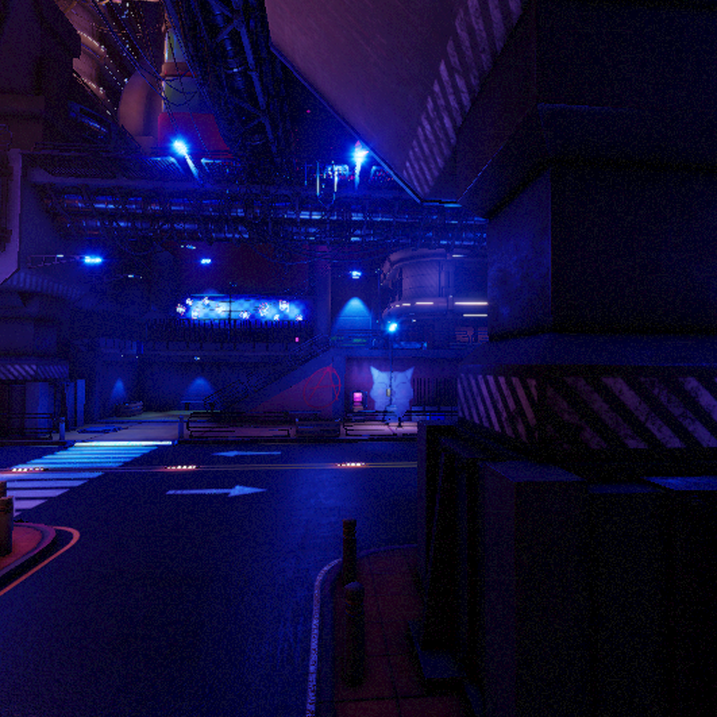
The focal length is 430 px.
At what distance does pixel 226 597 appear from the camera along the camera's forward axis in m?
7.26

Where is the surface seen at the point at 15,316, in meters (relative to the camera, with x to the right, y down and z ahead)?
(-17.49, -2.17, 22.50)

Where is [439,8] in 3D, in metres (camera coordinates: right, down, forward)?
(1.03, -4.42, 5.33)

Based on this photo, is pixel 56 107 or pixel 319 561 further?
pixel 56 107

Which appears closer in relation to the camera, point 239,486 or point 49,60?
point 239,486

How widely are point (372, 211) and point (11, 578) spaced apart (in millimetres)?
19764

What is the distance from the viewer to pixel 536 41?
4.24 meters

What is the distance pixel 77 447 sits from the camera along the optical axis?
2014cm

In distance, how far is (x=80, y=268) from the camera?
81.1ft

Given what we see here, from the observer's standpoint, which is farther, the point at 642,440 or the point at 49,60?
the point at 49,60

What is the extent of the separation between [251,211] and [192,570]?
1803 cm

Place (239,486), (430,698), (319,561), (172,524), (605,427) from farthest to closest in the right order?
1. (239,486)
2. (172,524)
3. (319,561)
4. (430,698)
5. (605,427)

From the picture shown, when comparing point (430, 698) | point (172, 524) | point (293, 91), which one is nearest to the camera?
point (430, 698)

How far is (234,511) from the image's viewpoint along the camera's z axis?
1148cm

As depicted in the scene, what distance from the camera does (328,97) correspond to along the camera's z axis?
31.1ft

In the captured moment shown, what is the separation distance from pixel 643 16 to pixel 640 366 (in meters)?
3.61

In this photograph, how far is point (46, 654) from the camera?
19.4ft

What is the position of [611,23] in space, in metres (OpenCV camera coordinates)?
(2.59, -3.44, 4.29)

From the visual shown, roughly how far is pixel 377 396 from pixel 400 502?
16160mm

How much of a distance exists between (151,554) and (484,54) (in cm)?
1031

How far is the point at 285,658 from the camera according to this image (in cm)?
577

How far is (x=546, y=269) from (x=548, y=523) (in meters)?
2.77

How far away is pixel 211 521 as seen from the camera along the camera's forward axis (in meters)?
10.7
